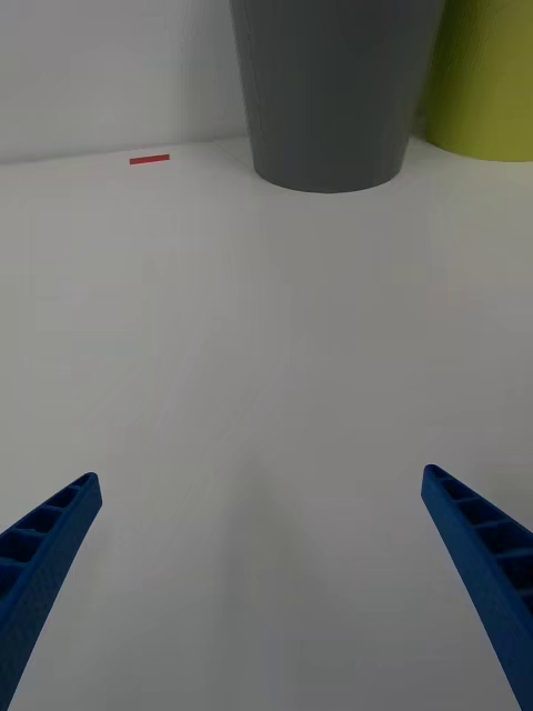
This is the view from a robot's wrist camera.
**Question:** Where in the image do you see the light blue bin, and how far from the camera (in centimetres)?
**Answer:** I'd need a view that shows the light blue bin, and this one doesn't.

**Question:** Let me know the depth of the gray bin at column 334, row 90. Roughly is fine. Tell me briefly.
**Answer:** Roughly 35cm.

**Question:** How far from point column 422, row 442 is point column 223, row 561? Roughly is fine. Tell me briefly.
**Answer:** Looks like 11cm.

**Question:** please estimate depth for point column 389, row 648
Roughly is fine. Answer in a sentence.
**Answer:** It's about 15cm away.

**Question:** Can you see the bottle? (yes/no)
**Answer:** No

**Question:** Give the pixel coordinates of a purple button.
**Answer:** I can't answer that: there isn't a purple button in the photo.

